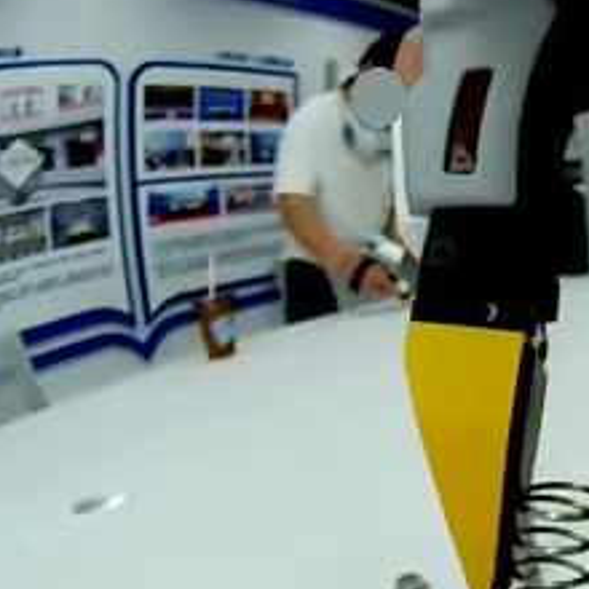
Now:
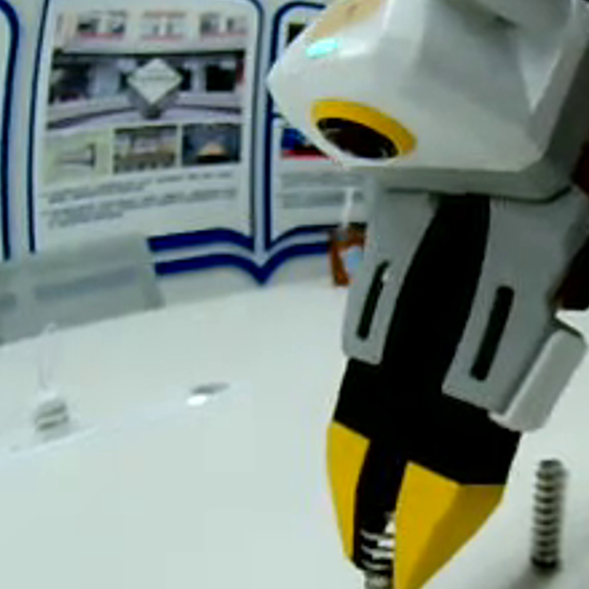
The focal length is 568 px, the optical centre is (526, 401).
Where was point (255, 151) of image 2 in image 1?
[124, 222]
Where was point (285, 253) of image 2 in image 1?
[164, 325]
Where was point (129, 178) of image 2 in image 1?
[4, 268]
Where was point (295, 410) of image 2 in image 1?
[170, 521]
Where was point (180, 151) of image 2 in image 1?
[50, 233]
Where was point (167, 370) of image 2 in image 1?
[48, 487]
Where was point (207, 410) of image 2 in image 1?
[86, 532]
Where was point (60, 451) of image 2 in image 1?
out of view
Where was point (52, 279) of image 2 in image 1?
out of view
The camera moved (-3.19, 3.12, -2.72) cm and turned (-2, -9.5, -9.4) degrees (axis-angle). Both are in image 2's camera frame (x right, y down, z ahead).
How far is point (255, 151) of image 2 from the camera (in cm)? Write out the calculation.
Match in image 1: (124, 222)
Lens distortion: too large to triangulate
Depth by eye ≈ 198.5 cm
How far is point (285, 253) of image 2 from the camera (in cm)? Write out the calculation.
Match in image 1: (164, 325)
Lens distortion: too large to triangulate
Depth by eye ≈ 226.3 cm
